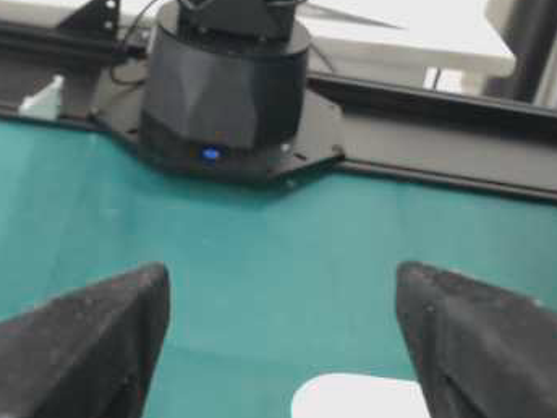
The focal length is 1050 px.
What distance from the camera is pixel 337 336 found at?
714 mm

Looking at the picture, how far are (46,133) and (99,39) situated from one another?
23.5 centimetres

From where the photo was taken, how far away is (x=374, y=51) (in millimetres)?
1613

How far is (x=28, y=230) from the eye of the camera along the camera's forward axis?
2.520 ft

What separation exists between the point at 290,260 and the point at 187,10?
24.9 centimetres

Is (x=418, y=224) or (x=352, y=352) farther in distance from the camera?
(x=418, y=224)

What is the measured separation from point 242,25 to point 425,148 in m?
0.247

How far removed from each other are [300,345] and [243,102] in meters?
0.271

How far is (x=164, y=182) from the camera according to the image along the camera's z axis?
86.9cm

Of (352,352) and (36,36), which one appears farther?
(36,36)

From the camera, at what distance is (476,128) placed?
111.1cm

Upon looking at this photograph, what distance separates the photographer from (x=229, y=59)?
87.6cm

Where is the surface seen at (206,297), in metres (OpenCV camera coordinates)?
(-0.050, 0.061, 0.729)

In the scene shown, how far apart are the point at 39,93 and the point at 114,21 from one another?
242 millimetres

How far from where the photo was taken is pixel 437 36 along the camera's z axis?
66.18 inches

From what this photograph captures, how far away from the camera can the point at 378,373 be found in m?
0.685

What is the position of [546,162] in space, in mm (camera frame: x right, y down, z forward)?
(269, -46, 1064)

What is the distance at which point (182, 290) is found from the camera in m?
0.732

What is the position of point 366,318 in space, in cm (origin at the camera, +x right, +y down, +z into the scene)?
(6.2, 7.7, 74.1)

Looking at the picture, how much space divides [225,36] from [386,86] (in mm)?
277
